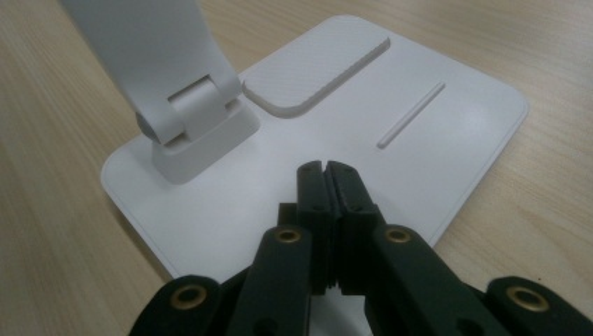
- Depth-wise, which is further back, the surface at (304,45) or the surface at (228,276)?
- That would be the surface at (304,45).
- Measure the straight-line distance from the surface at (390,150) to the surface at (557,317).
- roughly 8.7 cm
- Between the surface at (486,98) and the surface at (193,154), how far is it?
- Just about 13.8 cm.
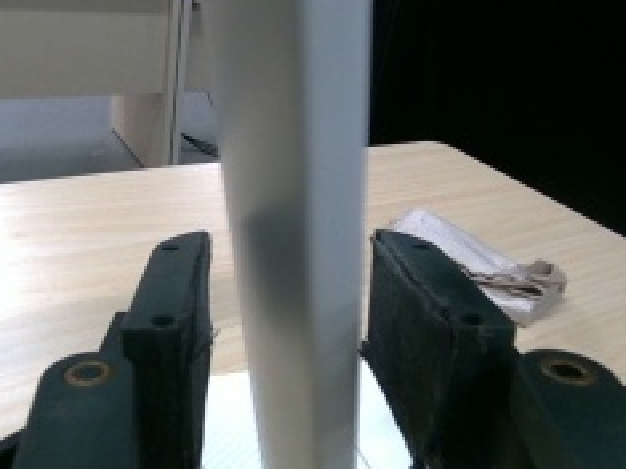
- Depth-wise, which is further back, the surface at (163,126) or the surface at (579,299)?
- That would be the surface at (163,126).
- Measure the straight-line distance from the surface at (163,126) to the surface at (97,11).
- roughly 41.5 cm
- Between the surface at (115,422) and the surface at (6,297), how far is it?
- Just about 32.1 cm.
